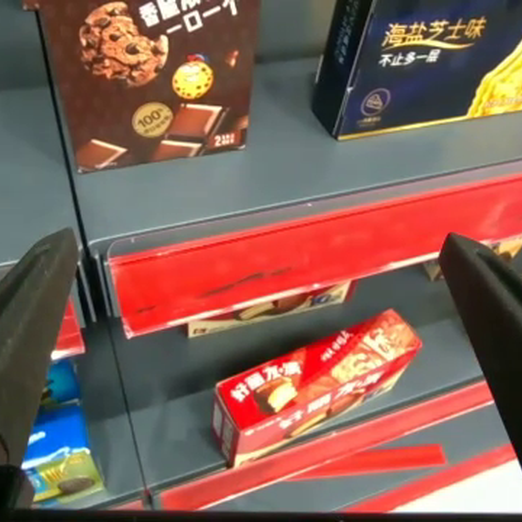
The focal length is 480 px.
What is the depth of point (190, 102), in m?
0.205
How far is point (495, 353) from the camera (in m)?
0.099
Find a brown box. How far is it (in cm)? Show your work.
Pixel: (151, 57)
Opposite edges: (57, 87), (250, 87)
Apparent span = 250 − 57 = 193 px
Actual span ≈ 8.0 cm
Depth = focal length × actual span ÷ apparent span = 480 × 8.0 ÷ 193 = 19.9 cm
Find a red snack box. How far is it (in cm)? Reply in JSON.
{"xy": [277, 399], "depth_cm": 46.2}
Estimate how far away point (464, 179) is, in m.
0.236
